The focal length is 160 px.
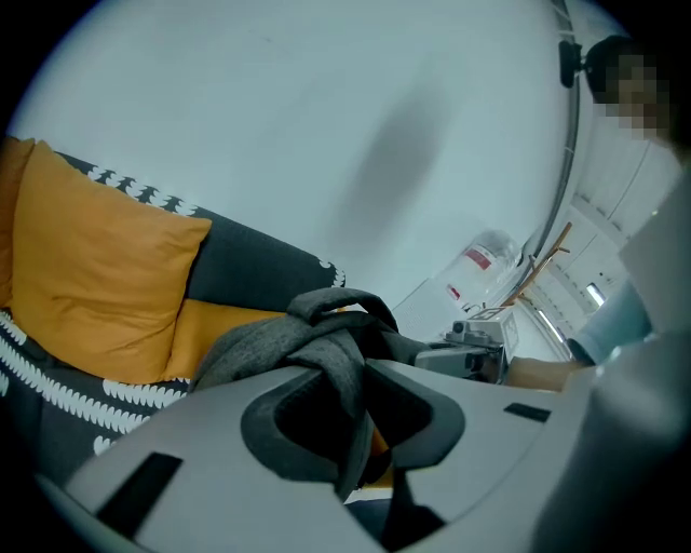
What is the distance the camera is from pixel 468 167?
465 mm

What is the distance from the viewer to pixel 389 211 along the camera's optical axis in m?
0.495

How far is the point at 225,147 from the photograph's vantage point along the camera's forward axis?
228 mm

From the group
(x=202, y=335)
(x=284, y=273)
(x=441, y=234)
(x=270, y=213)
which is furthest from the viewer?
(x=441, y=234)

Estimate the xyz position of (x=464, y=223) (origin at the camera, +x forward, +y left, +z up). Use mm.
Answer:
(682, -575, 271)

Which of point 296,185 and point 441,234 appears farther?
point 441,234

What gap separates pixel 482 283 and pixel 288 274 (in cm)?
94.1

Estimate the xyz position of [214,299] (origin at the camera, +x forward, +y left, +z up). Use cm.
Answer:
(33.5, 33.0, -5.4)

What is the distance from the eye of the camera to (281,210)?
374mm

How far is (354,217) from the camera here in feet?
1.536

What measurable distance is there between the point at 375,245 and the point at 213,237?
0.488 m

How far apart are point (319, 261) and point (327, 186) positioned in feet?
0.721

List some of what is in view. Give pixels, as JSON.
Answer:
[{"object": "grey strap", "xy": [348, 403]}, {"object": "backpack", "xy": [308, 336]}]

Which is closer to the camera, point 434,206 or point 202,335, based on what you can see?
point 202,335

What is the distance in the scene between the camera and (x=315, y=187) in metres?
0.367

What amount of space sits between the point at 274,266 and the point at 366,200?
314mm

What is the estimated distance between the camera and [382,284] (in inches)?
30.39

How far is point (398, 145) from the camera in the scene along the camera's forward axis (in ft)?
1.157
